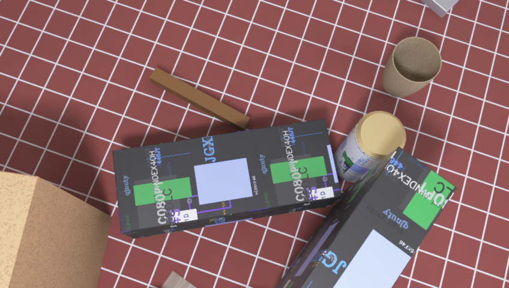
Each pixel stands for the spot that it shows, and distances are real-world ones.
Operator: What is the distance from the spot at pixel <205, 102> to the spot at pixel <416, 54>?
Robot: 280 millimeters
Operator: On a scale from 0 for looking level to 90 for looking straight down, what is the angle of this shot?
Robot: 75°
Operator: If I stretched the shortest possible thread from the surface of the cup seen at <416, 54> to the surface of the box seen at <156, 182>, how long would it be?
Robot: 110 millimeters
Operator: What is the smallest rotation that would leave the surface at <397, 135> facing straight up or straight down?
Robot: 0°
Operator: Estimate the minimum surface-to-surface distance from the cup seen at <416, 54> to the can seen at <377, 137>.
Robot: 75 millimeters
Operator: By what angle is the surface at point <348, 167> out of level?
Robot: 90°
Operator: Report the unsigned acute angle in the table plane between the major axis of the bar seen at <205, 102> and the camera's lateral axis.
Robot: 29°
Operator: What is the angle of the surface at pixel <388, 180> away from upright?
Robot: 90°
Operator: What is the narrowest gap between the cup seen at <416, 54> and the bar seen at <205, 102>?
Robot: 182 millimeters
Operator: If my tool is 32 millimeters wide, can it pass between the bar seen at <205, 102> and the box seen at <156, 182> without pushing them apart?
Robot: no
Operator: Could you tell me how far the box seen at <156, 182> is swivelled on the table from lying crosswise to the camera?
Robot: 10°
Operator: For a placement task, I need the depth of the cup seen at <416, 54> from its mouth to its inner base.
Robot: 66 millimeters
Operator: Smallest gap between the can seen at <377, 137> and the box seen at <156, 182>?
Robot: 15 millimeters
